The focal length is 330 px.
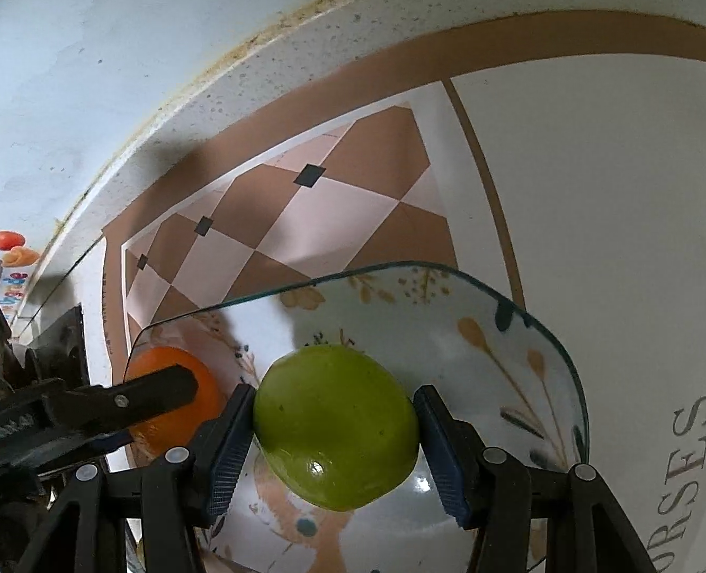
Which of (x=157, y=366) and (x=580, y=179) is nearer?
(x=580, y=179)

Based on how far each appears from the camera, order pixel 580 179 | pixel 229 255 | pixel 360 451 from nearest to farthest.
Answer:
pixel 360 451, pixel 580 179, pixel 229 255

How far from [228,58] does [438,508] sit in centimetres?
24.9

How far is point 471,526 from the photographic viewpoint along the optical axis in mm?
60

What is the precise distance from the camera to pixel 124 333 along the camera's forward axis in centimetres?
23.5

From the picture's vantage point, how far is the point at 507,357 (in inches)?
4.04

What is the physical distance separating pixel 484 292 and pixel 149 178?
0.25m

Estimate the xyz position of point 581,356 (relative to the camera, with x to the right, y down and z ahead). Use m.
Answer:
(0.092, 0.026, 0.106)

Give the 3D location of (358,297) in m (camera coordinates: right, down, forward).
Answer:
(0.002, 0.004, 0.123)

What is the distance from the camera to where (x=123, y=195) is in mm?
222

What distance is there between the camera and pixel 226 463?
78mm

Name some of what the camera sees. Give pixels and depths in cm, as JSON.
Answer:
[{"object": "green fruit", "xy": [336, 427], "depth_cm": 9.0}]

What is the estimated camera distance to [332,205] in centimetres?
15.6

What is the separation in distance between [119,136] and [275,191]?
0.13 metres

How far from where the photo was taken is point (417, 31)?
0.13 meters

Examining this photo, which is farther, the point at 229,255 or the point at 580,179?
the point at 229,255

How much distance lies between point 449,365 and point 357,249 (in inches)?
2.58

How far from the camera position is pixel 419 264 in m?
0.11
